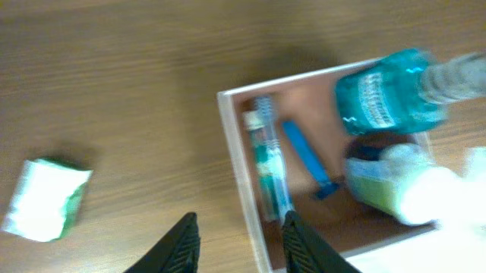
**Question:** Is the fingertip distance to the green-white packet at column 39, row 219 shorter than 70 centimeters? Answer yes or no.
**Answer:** Yes.

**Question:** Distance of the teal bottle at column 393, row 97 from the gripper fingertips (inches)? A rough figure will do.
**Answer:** Estimated at 8 inches.

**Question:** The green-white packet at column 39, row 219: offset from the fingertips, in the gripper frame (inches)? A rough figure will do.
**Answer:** It's 9 inches to the left, 5 inches down and 5 inches forward.

